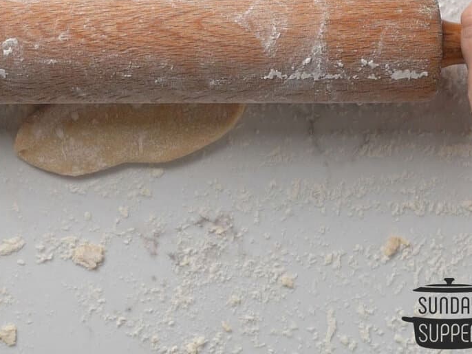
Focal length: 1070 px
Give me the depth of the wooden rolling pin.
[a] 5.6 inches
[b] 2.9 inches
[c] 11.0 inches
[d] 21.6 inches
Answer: [d]
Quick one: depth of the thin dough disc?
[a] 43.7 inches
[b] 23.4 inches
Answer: [b]
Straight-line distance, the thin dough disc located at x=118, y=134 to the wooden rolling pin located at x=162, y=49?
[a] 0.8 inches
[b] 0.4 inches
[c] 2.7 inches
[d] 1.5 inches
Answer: [c]
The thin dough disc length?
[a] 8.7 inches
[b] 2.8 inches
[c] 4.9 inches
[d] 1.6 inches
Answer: [c]
